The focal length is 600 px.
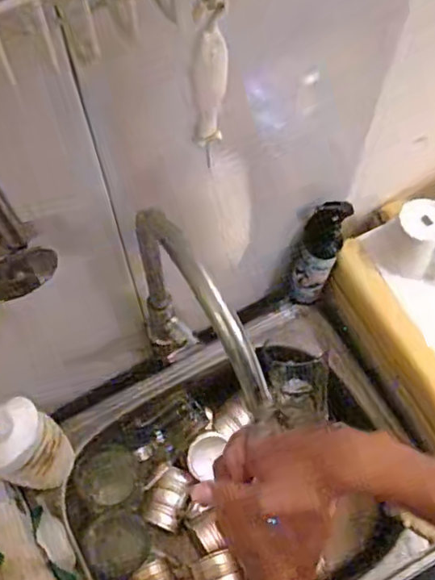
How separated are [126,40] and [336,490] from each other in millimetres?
362

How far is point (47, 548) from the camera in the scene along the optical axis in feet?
2.291

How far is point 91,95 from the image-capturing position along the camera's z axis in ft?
1.562

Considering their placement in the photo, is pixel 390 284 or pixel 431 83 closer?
pixel 390 284

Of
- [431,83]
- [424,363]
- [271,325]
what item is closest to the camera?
[424,363]

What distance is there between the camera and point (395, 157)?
1.086 metres

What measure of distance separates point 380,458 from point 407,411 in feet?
1.292

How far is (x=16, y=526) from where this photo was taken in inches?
27.32

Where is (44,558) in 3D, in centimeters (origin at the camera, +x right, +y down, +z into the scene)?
(-21.0, 32.5, 68.9)

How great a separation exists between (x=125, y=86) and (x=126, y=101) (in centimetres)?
1.1

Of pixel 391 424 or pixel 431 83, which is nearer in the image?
pixel 391 424

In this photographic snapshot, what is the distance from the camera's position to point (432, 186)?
1.087 metres

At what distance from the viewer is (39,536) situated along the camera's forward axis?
0.705 m

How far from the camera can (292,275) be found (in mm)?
826

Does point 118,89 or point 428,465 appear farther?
point 118,89

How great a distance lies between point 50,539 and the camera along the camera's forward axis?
2.324 ft

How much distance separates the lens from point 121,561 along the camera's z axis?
0.758m

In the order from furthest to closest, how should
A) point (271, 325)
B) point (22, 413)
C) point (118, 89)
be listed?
point (271, 325) → point (22, 413) → point (118, 89)

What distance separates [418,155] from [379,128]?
83 millimetres

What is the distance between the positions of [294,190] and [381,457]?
1.260ft

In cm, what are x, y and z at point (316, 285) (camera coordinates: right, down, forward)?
(13.5, -0.4, 82.7)

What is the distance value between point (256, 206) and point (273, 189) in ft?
0.115

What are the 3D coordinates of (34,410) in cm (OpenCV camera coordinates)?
(-19.4, 12.8, 62.5)
